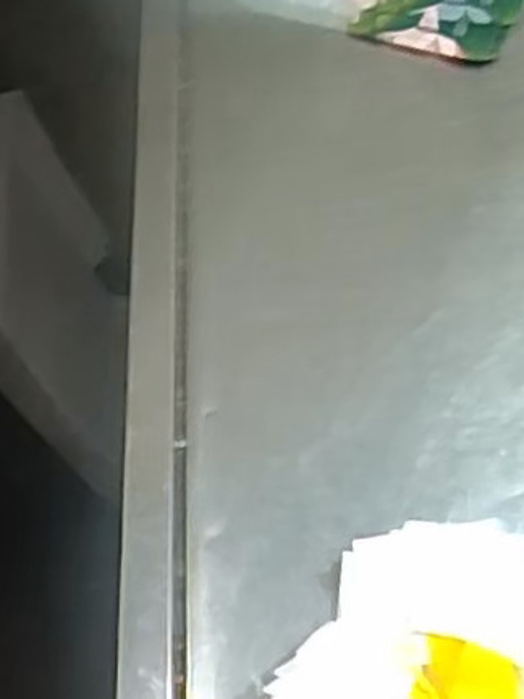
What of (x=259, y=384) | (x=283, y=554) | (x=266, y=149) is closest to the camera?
(x=283, y=554)

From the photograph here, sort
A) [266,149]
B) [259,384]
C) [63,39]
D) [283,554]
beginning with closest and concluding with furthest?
[283,554], [259,384], [266,149], [63,39]

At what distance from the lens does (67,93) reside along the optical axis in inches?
45.56

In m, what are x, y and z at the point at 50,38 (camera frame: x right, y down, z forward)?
(-0.217, -0.321, 1.104)

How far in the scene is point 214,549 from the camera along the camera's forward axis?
0.43 m

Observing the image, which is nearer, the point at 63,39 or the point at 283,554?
the point at 283,554

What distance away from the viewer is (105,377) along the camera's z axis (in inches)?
47.83

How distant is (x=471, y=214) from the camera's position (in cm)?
52.1

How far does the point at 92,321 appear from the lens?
1236mm

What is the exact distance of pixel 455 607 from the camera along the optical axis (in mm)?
407

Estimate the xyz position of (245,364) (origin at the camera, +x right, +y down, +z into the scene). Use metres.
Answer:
(-0.008, 0.007, 0.481)

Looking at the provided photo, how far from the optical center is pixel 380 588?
0.41 metres

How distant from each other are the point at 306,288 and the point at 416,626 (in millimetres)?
170

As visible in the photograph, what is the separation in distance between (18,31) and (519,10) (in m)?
0.66

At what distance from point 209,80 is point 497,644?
336 mm

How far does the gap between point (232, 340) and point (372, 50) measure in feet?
0.66

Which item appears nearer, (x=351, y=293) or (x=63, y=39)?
(x=351, y=293)

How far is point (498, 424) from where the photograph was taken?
46.1 centimetres

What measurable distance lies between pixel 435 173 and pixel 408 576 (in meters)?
0.22

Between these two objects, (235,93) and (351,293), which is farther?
(235,93)

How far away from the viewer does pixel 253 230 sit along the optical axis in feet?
1.70

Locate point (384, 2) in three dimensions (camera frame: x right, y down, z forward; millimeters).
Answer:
(69, -194, 595)

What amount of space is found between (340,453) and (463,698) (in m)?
0.12
